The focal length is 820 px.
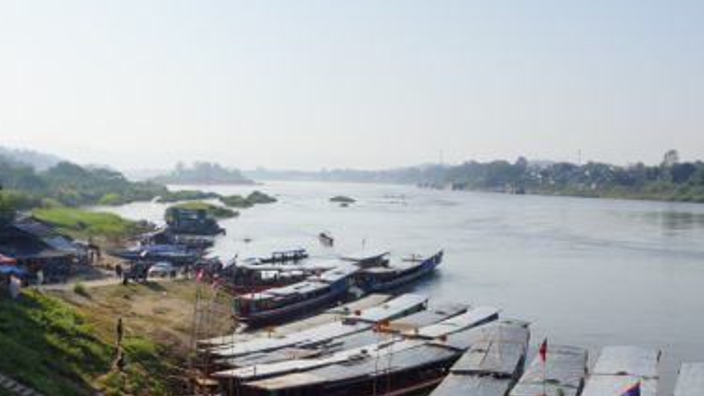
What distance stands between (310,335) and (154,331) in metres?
8.03

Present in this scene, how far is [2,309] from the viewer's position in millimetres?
31537

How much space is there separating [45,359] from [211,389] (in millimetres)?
6984

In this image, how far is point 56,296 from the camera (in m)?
42.3

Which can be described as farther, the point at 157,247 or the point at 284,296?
the point at 157,247

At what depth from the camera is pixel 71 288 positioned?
46.2 m

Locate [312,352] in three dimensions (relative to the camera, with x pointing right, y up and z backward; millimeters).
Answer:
(-1746, -6809, -36346)

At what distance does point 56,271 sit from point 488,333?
27.5 metres

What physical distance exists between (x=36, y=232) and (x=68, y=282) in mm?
7941

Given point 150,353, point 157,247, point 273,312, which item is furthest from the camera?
point 157,247

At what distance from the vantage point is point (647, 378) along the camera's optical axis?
97.2ft

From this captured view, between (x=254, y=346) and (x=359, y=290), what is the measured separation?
2734 cm

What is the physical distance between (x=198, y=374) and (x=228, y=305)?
19.5 metres

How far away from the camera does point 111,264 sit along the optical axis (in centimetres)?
6355

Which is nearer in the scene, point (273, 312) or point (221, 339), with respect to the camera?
point (221, 339)

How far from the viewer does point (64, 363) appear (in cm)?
2895

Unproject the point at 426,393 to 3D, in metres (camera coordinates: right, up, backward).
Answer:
(3.24, -8.48, -35.81)

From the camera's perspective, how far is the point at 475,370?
31406 millimetres

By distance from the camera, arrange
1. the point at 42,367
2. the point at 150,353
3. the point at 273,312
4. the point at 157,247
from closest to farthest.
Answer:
the point at 42,367 → the point at 150,353 → the point at 273,312 → the point at 157,247

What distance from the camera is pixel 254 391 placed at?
29913 mm

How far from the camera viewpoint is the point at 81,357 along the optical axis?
3052cm

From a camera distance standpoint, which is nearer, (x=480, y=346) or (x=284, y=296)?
(x=480, y=346)

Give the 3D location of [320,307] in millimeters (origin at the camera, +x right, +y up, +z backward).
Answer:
(-2152, -7339, -55209)
